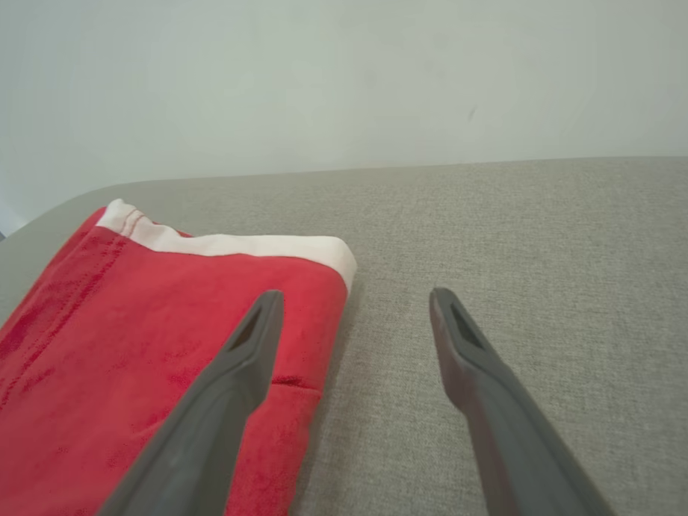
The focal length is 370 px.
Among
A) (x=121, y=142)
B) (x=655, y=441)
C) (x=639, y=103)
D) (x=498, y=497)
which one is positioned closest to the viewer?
(x=498, y=497)

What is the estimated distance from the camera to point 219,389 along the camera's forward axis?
7.6 centimetres

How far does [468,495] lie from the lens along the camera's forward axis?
0.397 feet

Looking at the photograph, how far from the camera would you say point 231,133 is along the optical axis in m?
0.598

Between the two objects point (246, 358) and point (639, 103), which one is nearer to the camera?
point (246, 358)

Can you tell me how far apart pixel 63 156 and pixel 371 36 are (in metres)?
0.663

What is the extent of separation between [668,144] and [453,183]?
0.304 meters

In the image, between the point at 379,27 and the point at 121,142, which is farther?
the point at 121,142

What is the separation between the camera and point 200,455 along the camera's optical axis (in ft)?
0.204

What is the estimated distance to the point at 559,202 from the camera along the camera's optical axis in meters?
0.249

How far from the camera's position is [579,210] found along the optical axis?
235 millimetres

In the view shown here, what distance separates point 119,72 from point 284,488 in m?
0.690

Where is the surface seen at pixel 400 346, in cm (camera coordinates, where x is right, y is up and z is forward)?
(2.8, -4.5, 18.0)

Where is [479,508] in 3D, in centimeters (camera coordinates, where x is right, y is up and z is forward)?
(4.7, -8.8, 11.7)

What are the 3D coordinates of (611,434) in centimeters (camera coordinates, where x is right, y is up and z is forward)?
(9.9, -6.5, 12.2)

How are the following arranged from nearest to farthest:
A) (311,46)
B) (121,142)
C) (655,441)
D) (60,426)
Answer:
(655,441)
(60,426)
(311,46)
(121,142)

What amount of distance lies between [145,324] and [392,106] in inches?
16.49

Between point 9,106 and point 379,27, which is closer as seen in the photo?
point 379,27

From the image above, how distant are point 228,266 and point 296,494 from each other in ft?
0.372

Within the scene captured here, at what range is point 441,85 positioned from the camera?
0.458m

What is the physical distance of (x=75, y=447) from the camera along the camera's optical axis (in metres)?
0.145

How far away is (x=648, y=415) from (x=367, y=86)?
1.535 ft

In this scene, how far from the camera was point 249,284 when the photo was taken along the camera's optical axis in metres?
0.183
